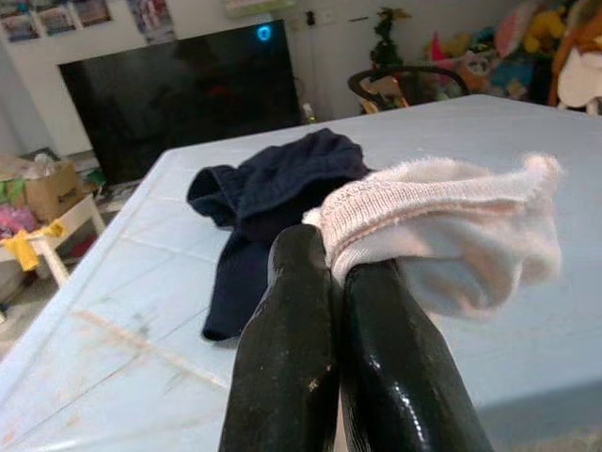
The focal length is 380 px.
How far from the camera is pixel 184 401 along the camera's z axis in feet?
0.791

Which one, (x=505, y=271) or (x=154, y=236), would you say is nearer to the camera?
(x=505, y=271)

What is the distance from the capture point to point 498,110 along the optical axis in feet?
2.710

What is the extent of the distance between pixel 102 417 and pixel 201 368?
66mm

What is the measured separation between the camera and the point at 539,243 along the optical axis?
0.090 metres

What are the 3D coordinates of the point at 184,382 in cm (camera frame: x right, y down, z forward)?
(-8.2, 10.6, 25.5)

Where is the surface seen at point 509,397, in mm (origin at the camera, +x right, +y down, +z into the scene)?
(115, 97, 214)

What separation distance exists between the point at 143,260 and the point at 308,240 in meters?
0.386

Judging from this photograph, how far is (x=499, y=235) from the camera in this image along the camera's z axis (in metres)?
0.084

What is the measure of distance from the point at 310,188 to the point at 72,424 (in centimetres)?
24.3

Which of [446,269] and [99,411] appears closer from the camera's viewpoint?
[446,269]

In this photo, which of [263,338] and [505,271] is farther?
[505,271]

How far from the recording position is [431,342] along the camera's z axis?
6.1 centimetres

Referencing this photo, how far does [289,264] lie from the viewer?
0.073 m

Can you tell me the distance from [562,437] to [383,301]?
8.83 inches

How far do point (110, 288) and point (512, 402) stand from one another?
0.355m

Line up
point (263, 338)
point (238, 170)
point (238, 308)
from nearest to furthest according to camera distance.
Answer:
1. point (263, 338)
2. point (238, 308)
3. point (238, 170)

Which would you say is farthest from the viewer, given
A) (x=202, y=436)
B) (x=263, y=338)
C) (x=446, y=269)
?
(x=202, y=436)

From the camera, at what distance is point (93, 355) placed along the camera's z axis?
0.295 m

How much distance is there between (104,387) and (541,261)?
28.2 centimetres

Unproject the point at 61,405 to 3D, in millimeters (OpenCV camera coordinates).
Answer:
(-166, 122, 257)

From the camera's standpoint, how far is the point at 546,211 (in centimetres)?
8.7

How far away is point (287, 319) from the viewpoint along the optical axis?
0.201 feet
